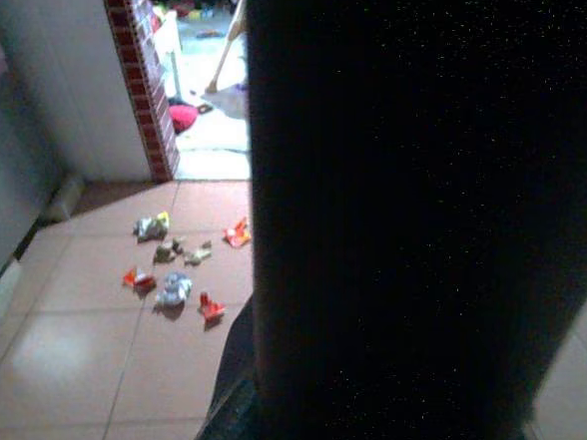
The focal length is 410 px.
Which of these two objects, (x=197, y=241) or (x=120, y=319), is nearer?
(x=120, y=319)

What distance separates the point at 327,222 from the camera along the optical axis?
52 millimetres

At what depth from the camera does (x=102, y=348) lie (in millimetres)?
926

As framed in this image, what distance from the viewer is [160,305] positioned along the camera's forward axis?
1007mm

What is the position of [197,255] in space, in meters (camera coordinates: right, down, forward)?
(-0.266, 0.097, 1.129)

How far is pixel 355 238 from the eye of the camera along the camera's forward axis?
0.170ft

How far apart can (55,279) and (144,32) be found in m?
0.723

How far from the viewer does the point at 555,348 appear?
0.062 m

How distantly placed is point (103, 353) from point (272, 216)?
100.3 centimetres

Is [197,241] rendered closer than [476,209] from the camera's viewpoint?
No

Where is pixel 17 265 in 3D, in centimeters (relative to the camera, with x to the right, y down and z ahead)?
(-71.3, 11.8, 106.1)

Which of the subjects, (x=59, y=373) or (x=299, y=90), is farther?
(x=59, y=373)

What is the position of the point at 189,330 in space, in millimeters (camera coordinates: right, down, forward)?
(-244, 257, 956)

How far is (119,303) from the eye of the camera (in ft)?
3.327

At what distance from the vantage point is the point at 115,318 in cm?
98.2

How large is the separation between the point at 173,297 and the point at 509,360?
1.017 m

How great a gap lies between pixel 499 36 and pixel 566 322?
0.042 meters

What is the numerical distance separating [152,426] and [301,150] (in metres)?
0.904

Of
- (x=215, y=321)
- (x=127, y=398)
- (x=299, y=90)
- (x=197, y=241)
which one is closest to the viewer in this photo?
(x=299, y=90)

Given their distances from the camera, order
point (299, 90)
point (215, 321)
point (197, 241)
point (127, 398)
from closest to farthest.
1. point (299, 90)
2. point (127, 398)
3. point (215, 321)
4. point (197, 241)

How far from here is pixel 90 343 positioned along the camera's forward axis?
93.5 cm

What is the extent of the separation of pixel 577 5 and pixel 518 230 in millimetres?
24

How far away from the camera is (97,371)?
0.888m
